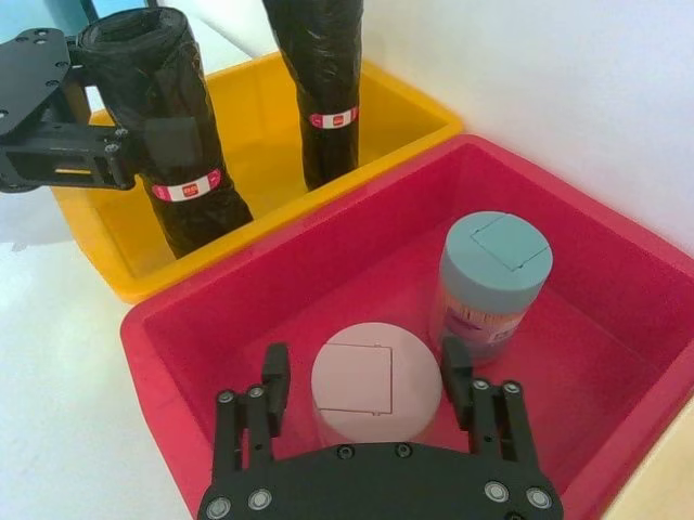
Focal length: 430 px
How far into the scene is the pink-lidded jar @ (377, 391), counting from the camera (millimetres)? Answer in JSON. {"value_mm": 154}
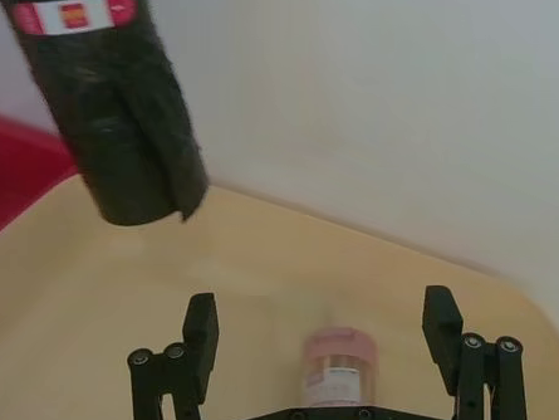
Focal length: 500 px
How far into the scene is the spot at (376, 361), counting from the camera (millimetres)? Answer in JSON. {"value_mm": 341}
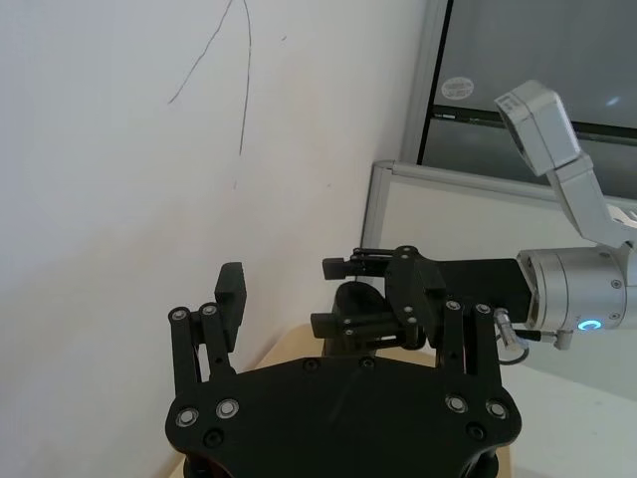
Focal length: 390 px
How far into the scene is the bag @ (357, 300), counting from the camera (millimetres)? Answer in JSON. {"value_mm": 293}
